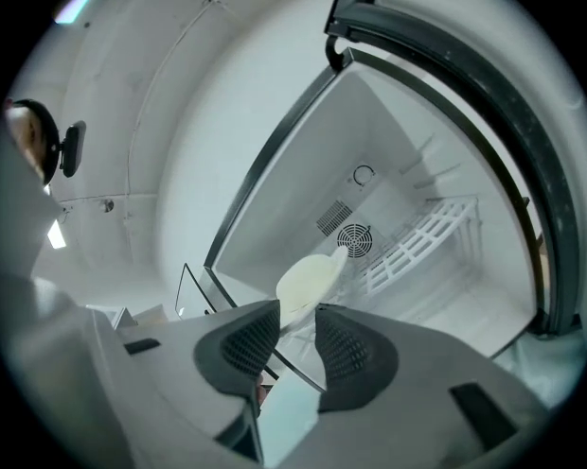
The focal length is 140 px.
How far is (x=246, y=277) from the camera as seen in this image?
0.283 meters

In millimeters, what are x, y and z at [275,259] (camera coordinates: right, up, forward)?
(-49, -67, 374)

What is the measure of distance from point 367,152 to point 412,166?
11.3cm

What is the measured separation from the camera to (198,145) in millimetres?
955

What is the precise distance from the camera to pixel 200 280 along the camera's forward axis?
1252 mm

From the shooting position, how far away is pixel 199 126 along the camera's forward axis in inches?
36.68

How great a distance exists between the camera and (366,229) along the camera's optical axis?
303 millimetres

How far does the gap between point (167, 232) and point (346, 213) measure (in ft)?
7.052

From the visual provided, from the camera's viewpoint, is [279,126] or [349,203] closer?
[279,126]

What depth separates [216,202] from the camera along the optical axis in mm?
928

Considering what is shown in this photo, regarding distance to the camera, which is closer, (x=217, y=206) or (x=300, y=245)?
(x=300, y=245)

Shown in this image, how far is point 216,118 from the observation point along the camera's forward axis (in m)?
0.823

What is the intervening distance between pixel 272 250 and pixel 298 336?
22.0cm

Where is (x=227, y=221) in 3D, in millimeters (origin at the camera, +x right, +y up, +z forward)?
(-99, 19, 204)

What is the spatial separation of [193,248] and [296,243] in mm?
1244

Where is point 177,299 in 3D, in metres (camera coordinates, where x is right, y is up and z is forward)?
(-1.418, -0.794, 1.391)

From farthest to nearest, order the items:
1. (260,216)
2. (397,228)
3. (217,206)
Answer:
1. (217,206)
2. (397,228)
3. (260,216)

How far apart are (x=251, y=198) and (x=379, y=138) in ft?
0.733

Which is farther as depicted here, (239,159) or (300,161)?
(239,159)

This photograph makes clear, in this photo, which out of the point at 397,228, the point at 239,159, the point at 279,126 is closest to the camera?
the point at 279,126

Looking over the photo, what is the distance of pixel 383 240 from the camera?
0.956ft

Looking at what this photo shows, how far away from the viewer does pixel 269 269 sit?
33.6cm

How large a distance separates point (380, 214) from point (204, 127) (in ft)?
4.585
